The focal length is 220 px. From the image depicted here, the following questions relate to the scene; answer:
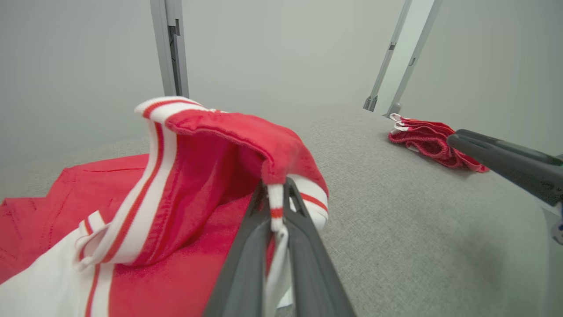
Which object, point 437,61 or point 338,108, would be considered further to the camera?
point 437,61

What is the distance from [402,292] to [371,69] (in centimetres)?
106.1

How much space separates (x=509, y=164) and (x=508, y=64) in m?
0.92

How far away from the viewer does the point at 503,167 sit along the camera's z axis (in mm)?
157

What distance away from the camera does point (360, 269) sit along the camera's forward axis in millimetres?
181

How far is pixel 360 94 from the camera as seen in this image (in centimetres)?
109.7

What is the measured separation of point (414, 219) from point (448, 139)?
9.5 cm

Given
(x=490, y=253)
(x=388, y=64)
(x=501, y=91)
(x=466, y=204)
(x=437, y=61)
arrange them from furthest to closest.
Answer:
(x=388, y=64) → (x=437, y=61) → (x=501, y=91) → (x=466, y=204) → (x=490, y=253)

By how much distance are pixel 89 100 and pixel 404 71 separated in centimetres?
121.5

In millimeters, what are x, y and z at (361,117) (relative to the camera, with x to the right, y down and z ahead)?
(196, -85, 522)

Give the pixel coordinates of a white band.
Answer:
[275,207]

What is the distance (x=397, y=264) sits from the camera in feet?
0.63

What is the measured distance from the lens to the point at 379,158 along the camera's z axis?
34.9cm

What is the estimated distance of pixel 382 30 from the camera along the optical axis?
36.63 inches

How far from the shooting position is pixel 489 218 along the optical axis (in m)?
0.27

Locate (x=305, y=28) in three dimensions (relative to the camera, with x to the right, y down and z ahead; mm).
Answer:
(81, -400, 690)

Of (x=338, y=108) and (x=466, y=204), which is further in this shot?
(x=338, y=108)

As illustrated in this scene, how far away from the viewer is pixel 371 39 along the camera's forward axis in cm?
91.7
